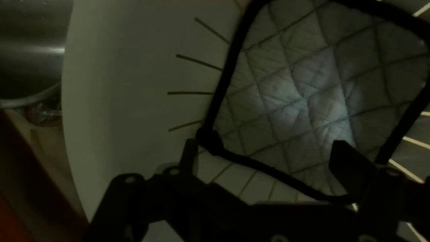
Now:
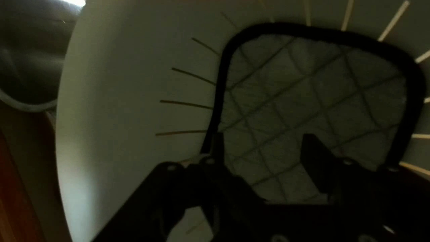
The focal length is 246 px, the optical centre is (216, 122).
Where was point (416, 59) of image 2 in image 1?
out of view
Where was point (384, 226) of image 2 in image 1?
on the gripper
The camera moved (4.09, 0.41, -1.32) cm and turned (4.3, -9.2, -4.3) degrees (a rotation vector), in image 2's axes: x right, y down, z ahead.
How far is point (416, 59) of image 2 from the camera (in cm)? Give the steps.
Match in image 1: out of view, so can't triangulate
Depth by eye ≈ 15.9 cm
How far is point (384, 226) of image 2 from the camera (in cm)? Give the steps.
Match in image 1: it moves with the camera, so can't triangulate
Depth by eye ≈ 7.4 cm
